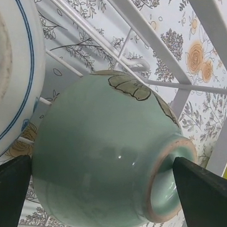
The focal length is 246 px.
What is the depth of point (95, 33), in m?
0.21
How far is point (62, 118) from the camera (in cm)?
12.8
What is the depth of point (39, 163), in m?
0.14
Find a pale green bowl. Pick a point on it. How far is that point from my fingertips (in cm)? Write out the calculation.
Where the fingertips would meet: at (101, 162), depth: about 14.9 cm
Pale green bowl: at (103, 150), depth: about 11.8 cm
Forward = object depth - fingertip depth = 11.8 - 14.9 = -3.1 cm
Right of the fingertips: about 0.1 cm
Down from the fingertips: about -1.0 cm
Distance = sqrt(forward^2 + right^2 + down^2) = sqrt((-3.1)^2 + 0.1^2 + (-1.0)^2) = 3.3 cm
